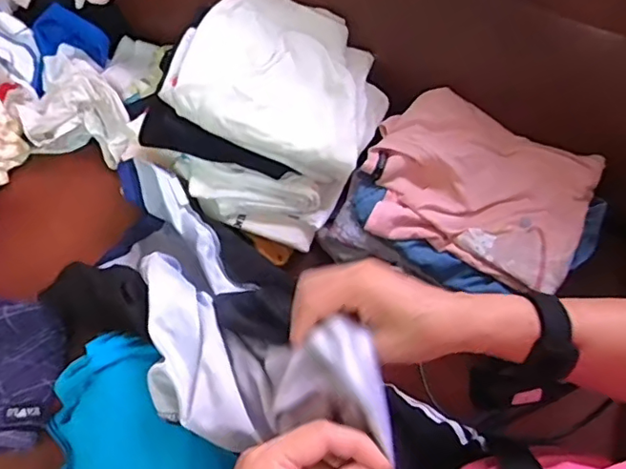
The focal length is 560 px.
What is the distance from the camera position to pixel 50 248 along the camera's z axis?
0.646 meters

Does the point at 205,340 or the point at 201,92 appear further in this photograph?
the point at 201,92

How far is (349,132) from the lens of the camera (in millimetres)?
568

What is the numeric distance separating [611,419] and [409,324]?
0.248 meters

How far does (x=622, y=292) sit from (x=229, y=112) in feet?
1.745

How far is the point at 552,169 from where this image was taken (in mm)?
586

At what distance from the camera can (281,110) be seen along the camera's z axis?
571 millimetres

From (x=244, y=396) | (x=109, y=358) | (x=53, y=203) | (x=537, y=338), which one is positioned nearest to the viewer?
(x=537, y=338)

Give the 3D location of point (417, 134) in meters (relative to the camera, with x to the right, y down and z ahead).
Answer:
(0.115, -0.110, 0.601)

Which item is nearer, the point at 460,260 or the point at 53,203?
the point at 460,260

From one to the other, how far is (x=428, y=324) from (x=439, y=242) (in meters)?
0.216

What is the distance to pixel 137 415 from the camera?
1.566ft

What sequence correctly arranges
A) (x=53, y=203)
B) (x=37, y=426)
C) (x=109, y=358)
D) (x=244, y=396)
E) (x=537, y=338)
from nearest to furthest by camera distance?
(x=537, y=338) < (x=244, y=396) < (x=109, y=358) < (x=37, y=426) < (x=53, y=203)

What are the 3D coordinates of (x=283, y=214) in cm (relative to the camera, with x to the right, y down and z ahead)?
(-3.1, -2.1, 60.6)

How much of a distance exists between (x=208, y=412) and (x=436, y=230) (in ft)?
0.946

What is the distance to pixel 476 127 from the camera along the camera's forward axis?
0.606 metres

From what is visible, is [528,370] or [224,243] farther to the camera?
[224,243]

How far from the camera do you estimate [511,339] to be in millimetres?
381

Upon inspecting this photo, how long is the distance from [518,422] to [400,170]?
0.280 meters

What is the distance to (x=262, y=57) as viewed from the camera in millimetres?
595

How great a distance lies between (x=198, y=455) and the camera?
0.457 m

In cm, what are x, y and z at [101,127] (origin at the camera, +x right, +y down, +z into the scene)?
(-24.8, -12.7, 66.8)

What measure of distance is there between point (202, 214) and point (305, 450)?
12.90 inches
